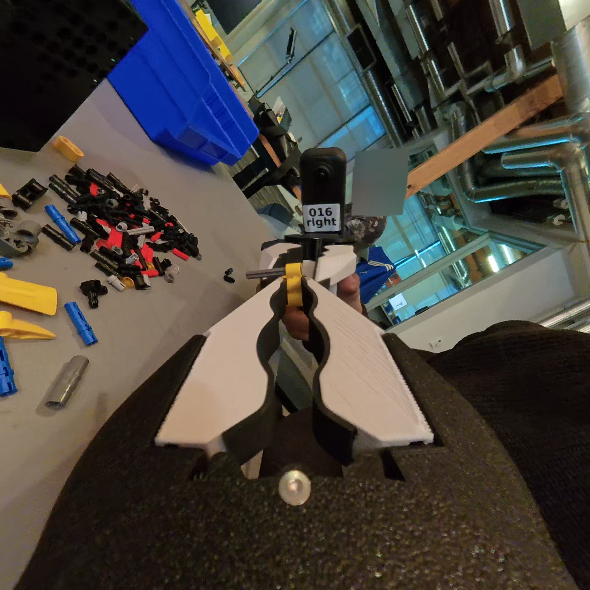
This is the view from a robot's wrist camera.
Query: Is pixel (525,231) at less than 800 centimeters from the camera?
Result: yes
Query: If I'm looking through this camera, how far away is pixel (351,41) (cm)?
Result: about 486.6 centimeters
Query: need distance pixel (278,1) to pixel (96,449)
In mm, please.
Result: about 7221 millimeters
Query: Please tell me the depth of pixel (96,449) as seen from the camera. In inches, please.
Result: about 2.4 inches
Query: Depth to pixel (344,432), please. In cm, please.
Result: about 6.6 centimeters
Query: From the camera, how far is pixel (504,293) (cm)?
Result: about 271.4 centimeters
